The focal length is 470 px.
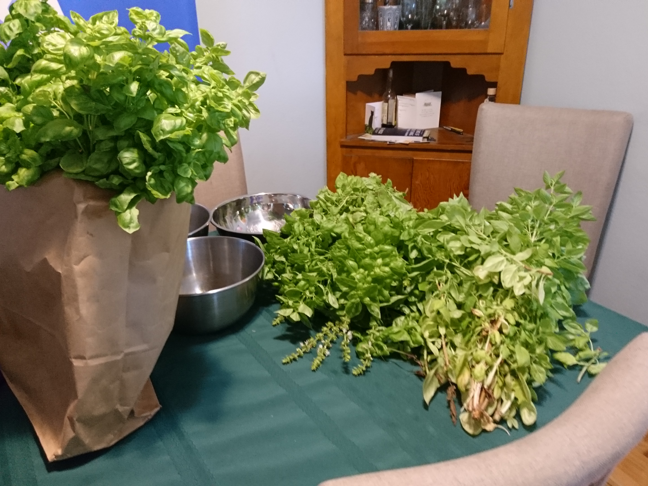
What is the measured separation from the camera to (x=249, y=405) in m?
0.65

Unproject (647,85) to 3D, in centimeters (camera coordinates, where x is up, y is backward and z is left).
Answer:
(45, -139, -93)

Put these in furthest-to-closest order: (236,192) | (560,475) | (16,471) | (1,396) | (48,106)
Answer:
(236,192), (1,396), (16,471), (48,106), (560,475)

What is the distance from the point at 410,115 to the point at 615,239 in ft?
2.91

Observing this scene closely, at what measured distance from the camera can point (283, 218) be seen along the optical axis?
1.23 meters

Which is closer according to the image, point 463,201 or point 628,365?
point 628,365

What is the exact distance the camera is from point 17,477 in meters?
0.55

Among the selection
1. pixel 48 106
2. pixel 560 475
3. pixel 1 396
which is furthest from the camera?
pixel 1 396

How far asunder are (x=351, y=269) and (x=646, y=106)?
120 cm

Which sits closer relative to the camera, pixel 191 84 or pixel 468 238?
pixel 191 84

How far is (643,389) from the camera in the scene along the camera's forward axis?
0.46 metres

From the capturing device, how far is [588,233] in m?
1.31

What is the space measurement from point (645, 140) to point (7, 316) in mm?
1639

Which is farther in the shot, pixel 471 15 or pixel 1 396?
pixel 471 15

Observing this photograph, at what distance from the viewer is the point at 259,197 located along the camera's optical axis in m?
1.24

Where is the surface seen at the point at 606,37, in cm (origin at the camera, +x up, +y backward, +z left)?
(63, -147, -86)

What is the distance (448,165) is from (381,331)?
3.92 feet

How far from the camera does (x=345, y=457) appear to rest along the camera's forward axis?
574 millimetres

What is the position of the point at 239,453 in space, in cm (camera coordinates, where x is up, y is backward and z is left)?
(-26, -58, 11)

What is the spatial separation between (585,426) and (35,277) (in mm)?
593

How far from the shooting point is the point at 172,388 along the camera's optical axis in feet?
2.24

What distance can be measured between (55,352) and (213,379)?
0.22 meters

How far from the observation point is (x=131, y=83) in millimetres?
444
